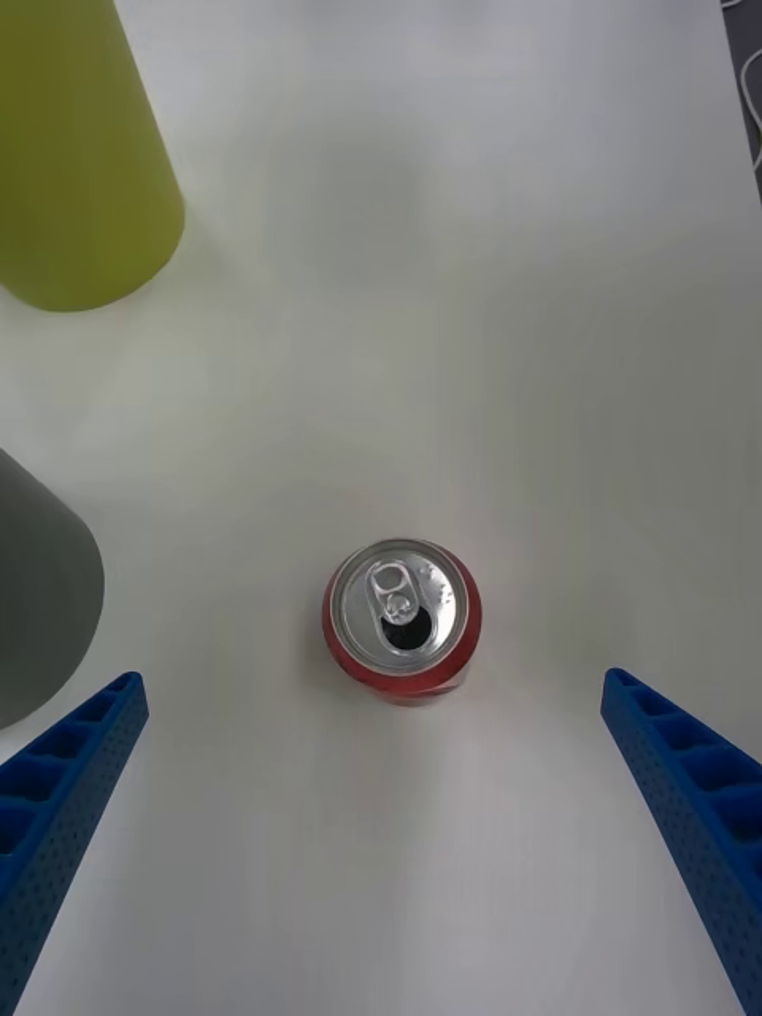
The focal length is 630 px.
The width across the can seen at [404, 623] works out to 0.064 m.
